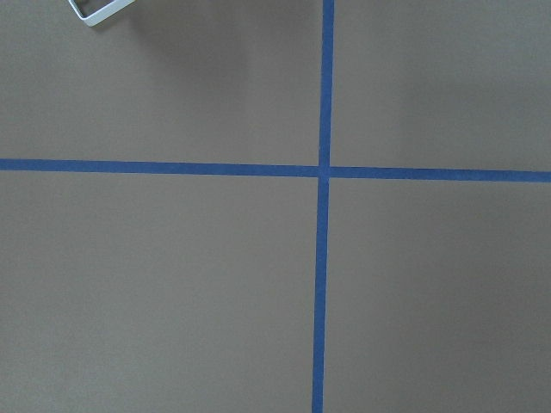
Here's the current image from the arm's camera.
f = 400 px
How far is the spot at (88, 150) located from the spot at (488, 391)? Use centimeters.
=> around 42.3 cm
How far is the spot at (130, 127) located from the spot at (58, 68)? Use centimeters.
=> around 7.9 cm
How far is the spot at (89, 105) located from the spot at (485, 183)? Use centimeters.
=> around 35.5 cm
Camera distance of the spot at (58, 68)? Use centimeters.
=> around 34.3 cm
